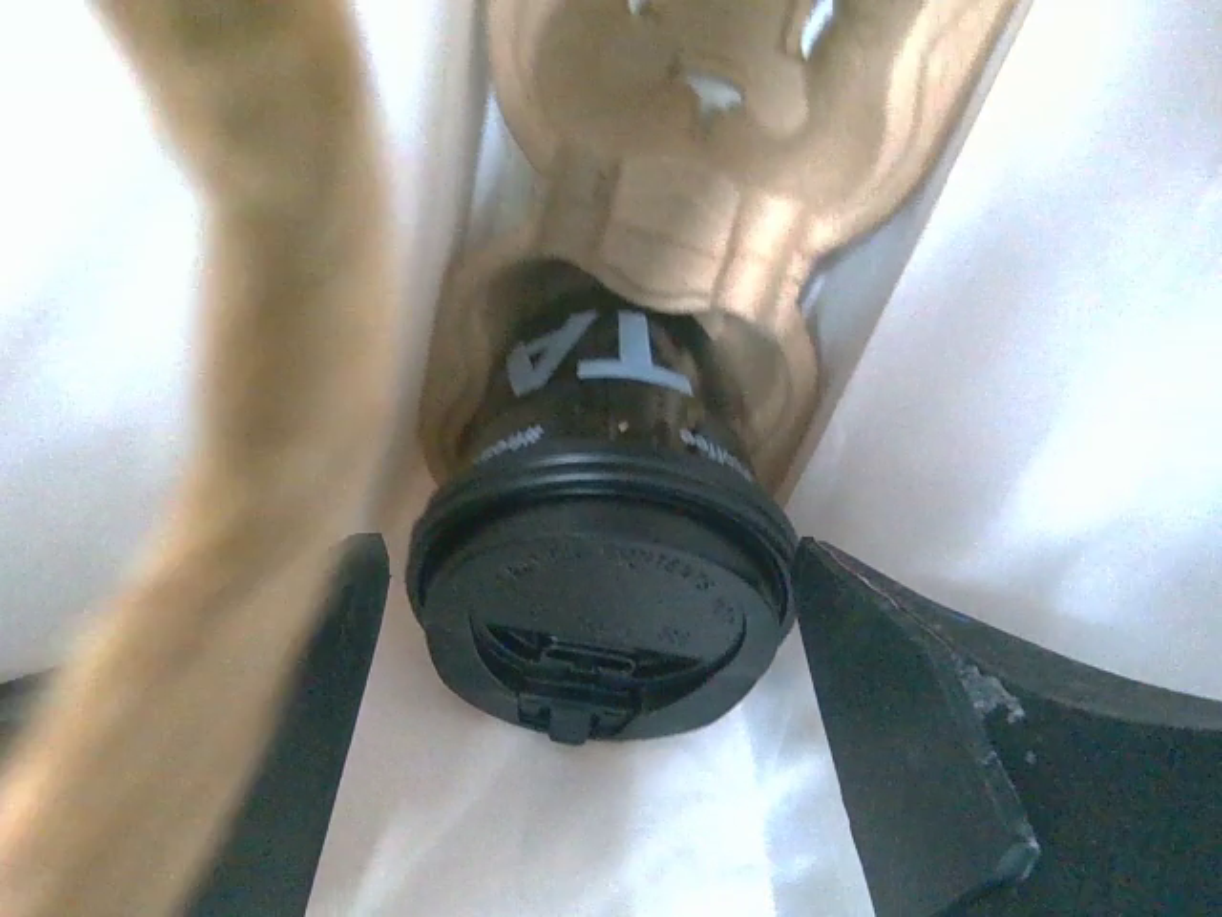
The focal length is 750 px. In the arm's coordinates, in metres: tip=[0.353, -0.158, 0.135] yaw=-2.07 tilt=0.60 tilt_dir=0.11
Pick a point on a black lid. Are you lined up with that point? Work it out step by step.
Black lid: pixel (600, 587)
Where the gripper would land, going straight down: (589, 555)
Error right in the picture ≈ 0.009 m
Error up in the picture ≈ 0.005 m (measured in the arm's xy plane; from this camera angle, the point appears below the landing spot)
Picture right, in the arm's axes = (cos(yaw), sin(yaw)) = (cos(-2.07), sin(-2.07)) = (-0.479, -0.878)
Picture up, in the arm's axes = (-sin(yaw), cos(yaw)) = (0.878, -0.479)
Move = error right × picture right + error up × picture up = 0.009 × (-0.479, -0.878) + 0.005 × (0.878, -0.479) = (0.000, -0.010) m
Target = tip + move = (0.353, -0.158) + (0.000, -0.010) = (0.353, -0.168) m
Distance to move = √(0.000² + (-0.010)²) = 0.010 m
Lined up (within 0.02 m)? 0.010 < 0.02, so yes
